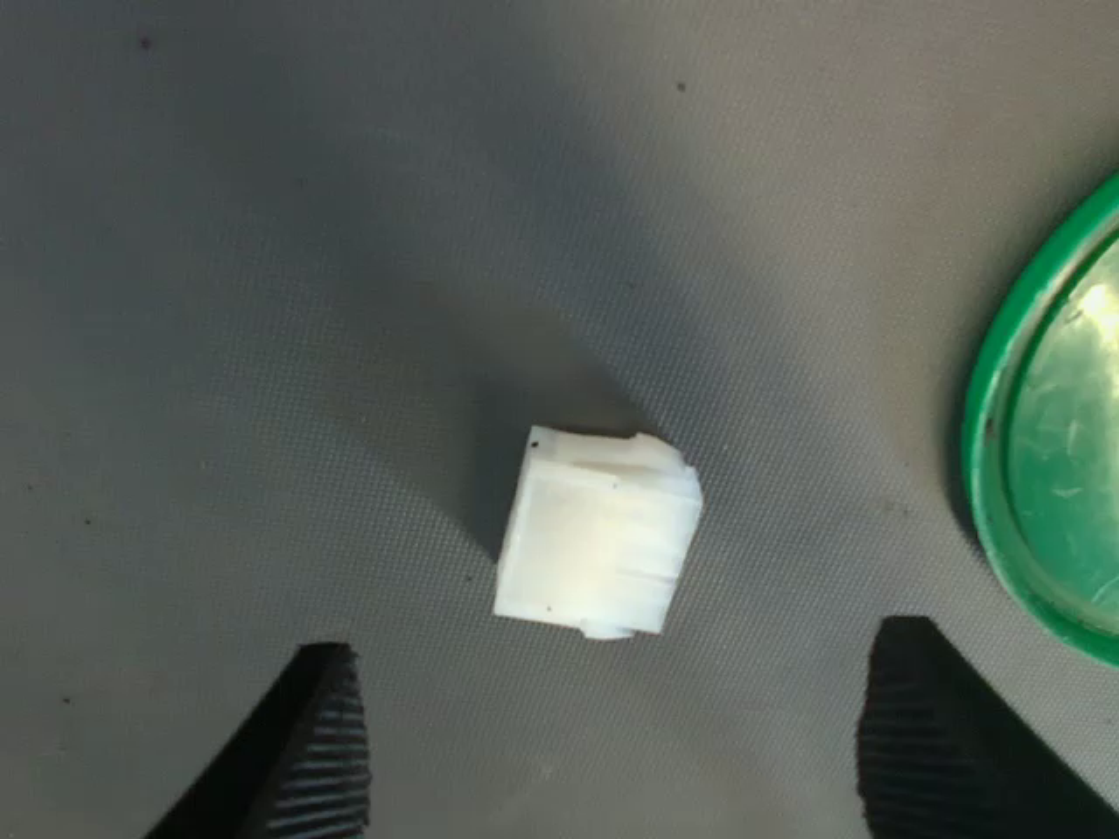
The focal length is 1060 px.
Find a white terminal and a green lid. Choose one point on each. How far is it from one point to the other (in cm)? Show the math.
White terminal: at (595, 533), depth ≈ 14.3 cm
Green lid: at (983, 458), depth ≈ 14.8 cm
Difference in the image plane ≈ 5.5 cm
Depth difference = 14.8 - 14.3 = 0.5 cm
Total distance = sqrt(difference in the image plane^2 + depth difference^2) = sqrt(5.5^2 + 0.5^2) = 5.5 cm
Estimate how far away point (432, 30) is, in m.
0.125
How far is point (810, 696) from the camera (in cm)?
17.1
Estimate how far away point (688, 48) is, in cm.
12.7
